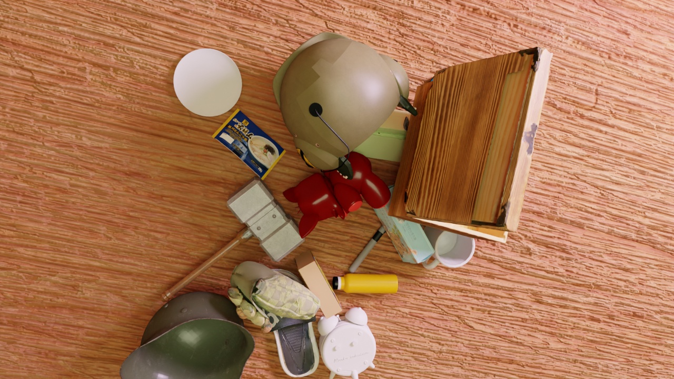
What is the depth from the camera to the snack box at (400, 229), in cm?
104.9
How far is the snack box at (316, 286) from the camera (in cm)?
104.8
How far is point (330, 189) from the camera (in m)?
0.934
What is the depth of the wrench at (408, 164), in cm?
105.0
